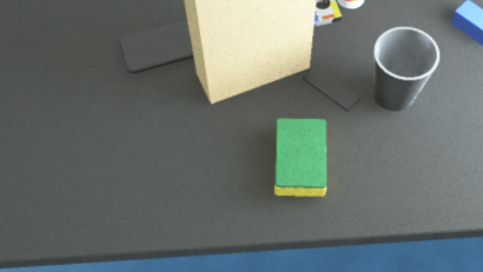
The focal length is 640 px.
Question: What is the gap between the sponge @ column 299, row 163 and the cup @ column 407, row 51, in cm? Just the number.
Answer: 9

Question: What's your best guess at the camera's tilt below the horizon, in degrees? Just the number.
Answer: 60

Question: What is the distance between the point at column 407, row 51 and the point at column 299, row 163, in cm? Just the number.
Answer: 22

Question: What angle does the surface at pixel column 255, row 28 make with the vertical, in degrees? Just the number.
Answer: 0

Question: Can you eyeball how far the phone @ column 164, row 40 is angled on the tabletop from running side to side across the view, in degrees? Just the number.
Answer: 18

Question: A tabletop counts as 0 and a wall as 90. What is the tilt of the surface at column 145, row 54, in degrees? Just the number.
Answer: 0

